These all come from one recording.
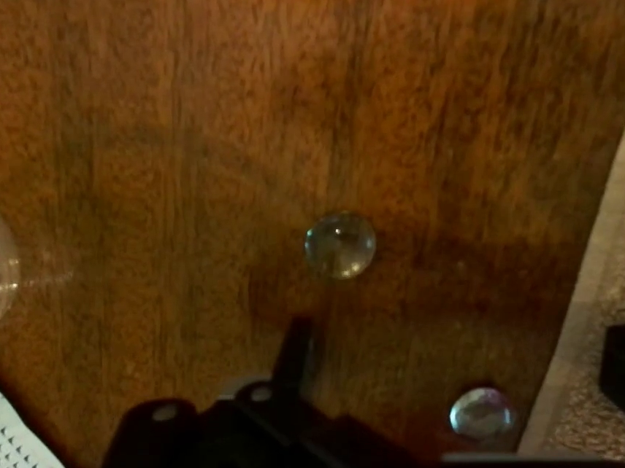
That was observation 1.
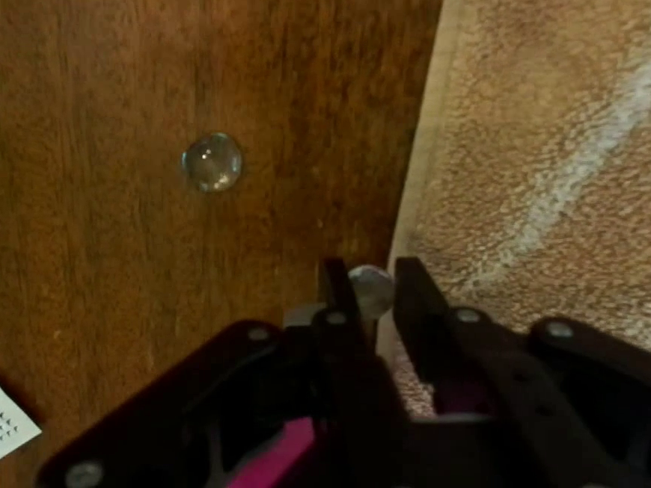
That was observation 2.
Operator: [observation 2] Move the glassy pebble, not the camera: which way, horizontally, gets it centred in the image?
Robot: right
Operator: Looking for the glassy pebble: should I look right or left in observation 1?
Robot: right
